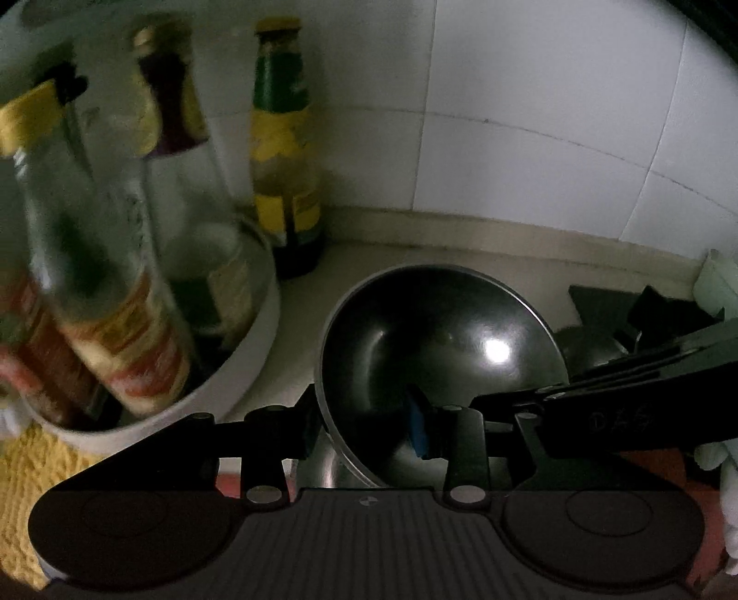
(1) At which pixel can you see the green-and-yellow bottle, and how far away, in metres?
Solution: <286, 153>, 0.278 meters
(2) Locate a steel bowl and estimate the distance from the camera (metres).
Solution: <438, 333>, 0.173 meters
